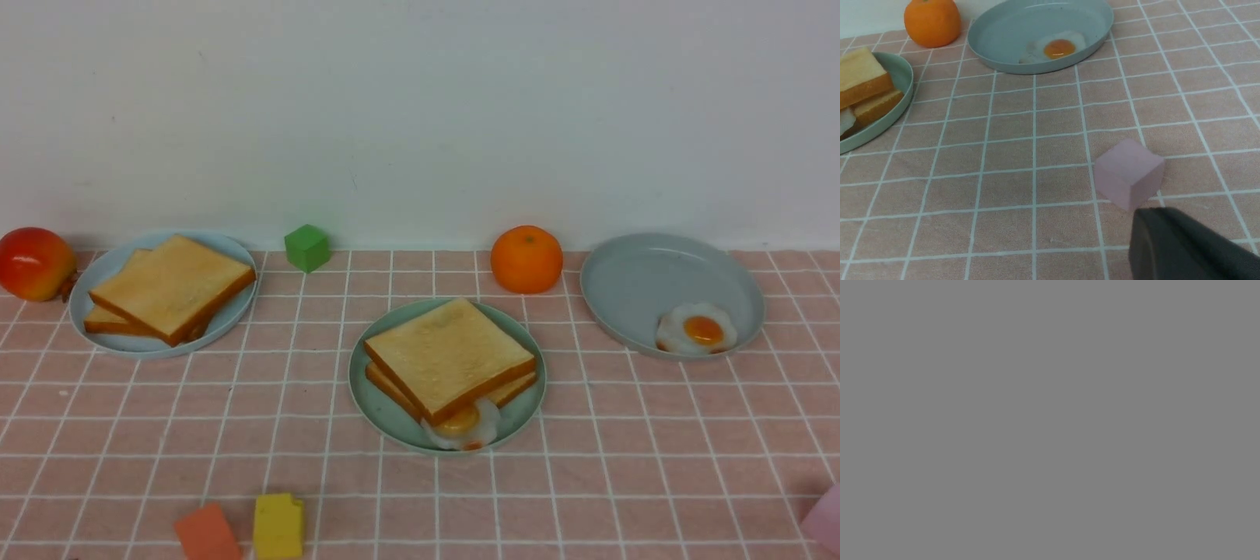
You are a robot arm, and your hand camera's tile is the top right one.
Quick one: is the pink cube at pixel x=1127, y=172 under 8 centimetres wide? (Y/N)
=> Y.
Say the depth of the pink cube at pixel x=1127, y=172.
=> Looks like 24.6 centimetres.
